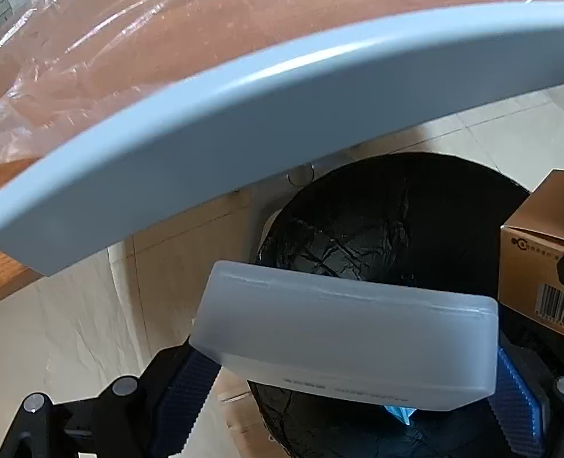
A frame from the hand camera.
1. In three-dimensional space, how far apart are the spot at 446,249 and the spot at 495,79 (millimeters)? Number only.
233
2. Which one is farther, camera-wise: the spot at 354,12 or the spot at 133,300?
spot at 133,300
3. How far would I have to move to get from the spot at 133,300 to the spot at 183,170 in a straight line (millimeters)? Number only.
881
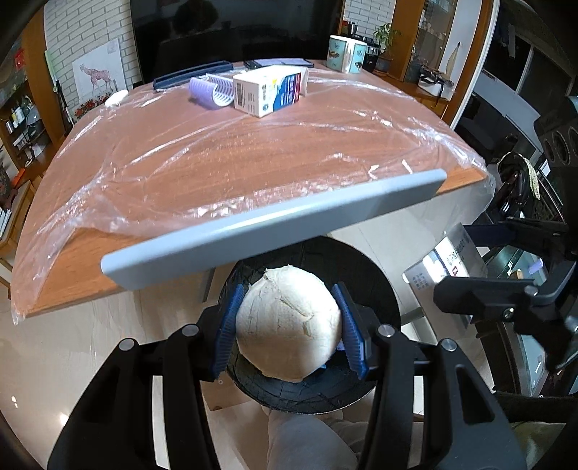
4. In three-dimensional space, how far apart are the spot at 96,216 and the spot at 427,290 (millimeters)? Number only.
239
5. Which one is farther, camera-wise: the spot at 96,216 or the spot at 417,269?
spot at 96,216
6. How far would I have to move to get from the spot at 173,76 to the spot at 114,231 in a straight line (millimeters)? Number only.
349
